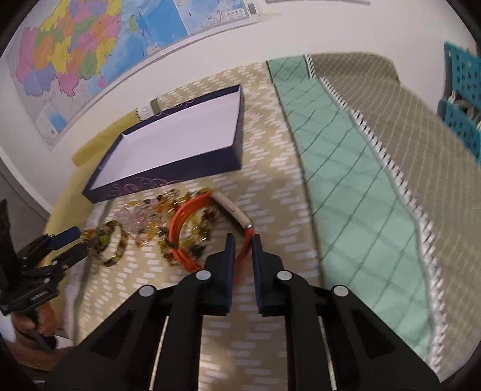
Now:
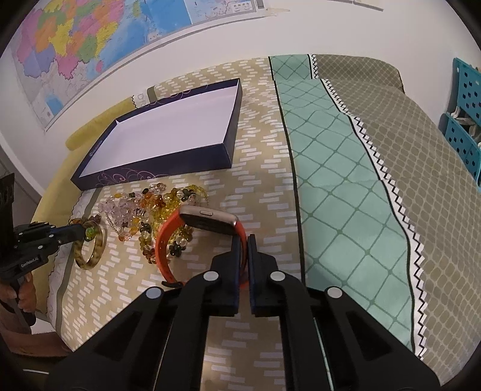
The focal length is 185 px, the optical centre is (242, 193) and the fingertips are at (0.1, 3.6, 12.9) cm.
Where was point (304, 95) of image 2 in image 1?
[304, 95]
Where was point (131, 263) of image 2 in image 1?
[149, 268]
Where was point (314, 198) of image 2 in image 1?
[323, 189]
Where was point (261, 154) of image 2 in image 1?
[269, 153]
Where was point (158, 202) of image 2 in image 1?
[174, 206]
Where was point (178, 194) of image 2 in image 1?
[192, 197]
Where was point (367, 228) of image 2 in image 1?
[376, 212]
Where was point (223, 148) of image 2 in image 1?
[232, 150]
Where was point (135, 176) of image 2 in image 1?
[148, 184]
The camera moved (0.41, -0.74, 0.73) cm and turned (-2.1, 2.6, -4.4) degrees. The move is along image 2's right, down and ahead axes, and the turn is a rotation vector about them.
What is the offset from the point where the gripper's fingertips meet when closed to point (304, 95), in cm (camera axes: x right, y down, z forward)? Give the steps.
Same point in image 1: (304, 95)
Lens distortion: too large to triangulate
Estimated depth ≈ 24.6 cm
Right of the camera ≈ 9.6 cm
Down from the camera ≈ -15.1 cm
Offset = (right, down, depth) - fingertips = (9.6, -15.1, 24.6) - (0.1, 3.6, 12.9) = (9.5, -18.7, 11.7) cm
Would closing now pinch that exact spot? no
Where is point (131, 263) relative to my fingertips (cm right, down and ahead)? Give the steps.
Same point in image 1: (149, 268)
Lens distortion: too large to triangulate
Estimated depth ≈ 14.2 cm
Right of the camera ≈ -10.5 cm
Down from the camera ≈ 6.6 cm
Offset = (right, down, depth) - fingertips = (-10.5, 6.6, 14.2) - (0.1, 3.6, 12.9) = (-10.6, 3.0, 1.3) cm
Would closing now pinch that exact spot? no
